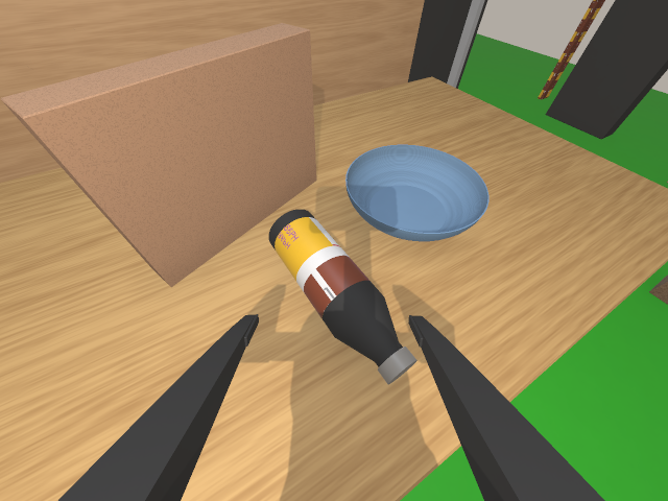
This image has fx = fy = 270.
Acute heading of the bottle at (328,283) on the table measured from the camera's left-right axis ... 56 deg
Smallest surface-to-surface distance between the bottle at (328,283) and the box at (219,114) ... 0.05m
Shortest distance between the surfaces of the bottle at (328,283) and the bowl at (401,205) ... 0.04m
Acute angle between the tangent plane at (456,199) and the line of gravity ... 48 deg
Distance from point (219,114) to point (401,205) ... 0.24m
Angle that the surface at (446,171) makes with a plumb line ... 34 deg
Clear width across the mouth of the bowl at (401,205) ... 0.17m
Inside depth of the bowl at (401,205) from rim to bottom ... 0.04m
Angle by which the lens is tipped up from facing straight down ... 39 deg
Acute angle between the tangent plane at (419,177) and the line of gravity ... 50 deg
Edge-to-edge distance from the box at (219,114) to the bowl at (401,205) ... 0.06m
